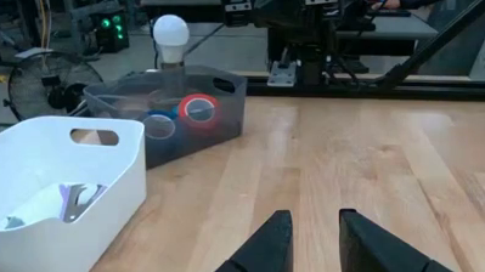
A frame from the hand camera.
Question: How far forward of the tool tip is the white bin at (39,258), along the tool axis?
(1) 7.7 cm (2) 13.1 cm (3) 38.0 cm (4) 22.3 cm
Answer: 2

Question: The white bin at (39,258) is the target. How far do I shift sideways and vertically to align?
(1) 17.4 cm to the left, then 10.4 cm down (2) 17.4 cm to the left, then 10.4 cm up (3) 17.4 cm to the right, then 10.4 cm down (4) 17.4 cm to the right, then 10.4 cm up
Answer: 1

